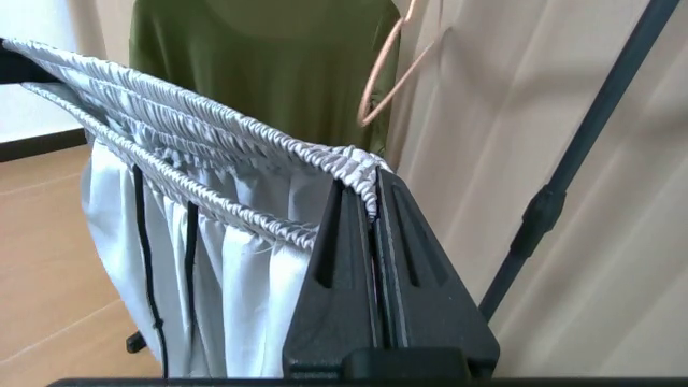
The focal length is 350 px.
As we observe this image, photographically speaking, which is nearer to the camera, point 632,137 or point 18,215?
point 632,137

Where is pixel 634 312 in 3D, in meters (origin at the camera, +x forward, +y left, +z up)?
(0.643, -0.540, -0.213)

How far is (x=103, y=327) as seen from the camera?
3.253ft

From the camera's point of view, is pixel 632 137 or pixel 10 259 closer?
pixel 632 137

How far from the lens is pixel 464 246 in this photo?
75.2 cm

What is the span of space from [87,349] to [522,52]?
1.244 metres

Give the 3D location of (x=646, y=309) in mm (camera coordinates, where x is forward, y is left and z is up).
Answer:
(631, -551, -203)

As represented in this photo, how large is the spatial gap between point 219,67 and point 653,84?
2.082 ft

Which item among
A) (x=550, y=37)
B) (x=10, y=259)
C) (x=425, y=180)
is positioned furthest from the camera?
(x=10, y=259)

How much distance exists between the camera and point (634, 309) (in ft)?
2.105

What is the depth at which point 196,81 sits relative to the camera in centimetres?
53.7

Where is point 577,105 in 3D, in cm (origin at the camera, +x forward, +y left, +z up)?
(55.6, -37.6, 14.8)

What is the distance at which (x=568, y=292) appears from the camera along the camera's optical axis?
698mm

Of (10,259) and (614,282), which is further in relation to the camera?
(10,259)

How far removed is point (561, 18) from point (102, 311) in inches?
51.61

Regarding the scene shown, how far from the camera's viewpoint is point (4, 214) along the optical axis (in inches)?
49.30

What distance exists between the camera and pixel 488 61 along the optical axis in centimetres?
59.2

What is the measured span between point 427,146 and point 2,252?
4.555ft

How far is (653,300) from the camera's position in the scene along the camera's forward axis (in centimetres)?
62.0

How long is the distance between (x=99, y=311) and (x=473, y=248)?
105.4 centimetres

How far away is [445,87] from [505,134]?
5.59 inches

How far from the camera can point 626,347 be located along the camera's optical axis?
683mm

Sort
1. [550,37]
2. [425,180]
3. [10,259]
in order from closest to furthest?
1. [550,37]
2. [425,180]
3. [10,259]
